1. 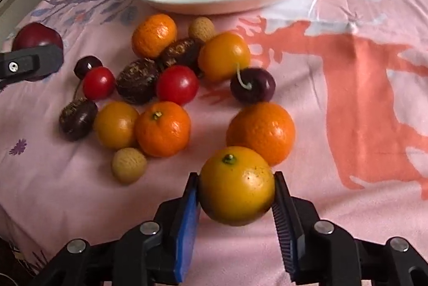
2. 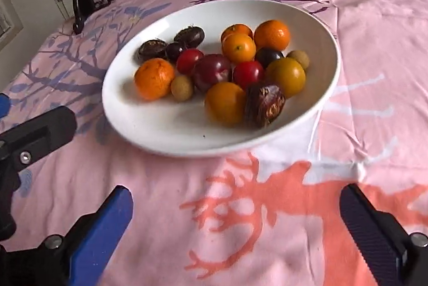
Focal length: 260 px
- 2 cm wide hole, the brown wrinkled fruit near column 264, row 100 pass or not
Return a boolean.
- False
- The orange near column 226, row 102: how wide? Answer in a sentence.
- The width of the orange near column 226, row 102 is 3.4 cm.
